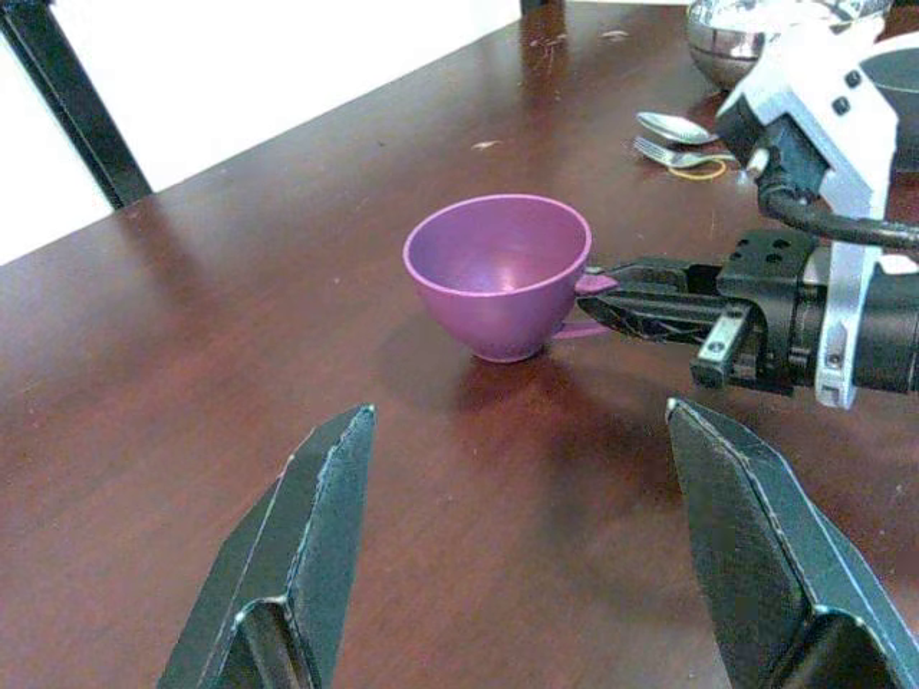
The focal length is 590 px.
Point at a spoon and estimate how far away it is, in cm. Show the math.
Position in the image: (681, 129)
Edge pixels: (636, 115), (712, 141)
Size in pixels = sqrt((712 - 636)^2 + (141 - 115)^2) = 80 px
True size ≈ 7.2 cm
Depth = focal length * true size / size in pixels = 590 * 7.2 / 80 = 53.1 cm
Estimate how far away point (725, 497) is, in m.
0.083
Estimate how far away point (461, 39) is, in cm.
85.8
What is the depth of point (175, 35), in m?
0.621
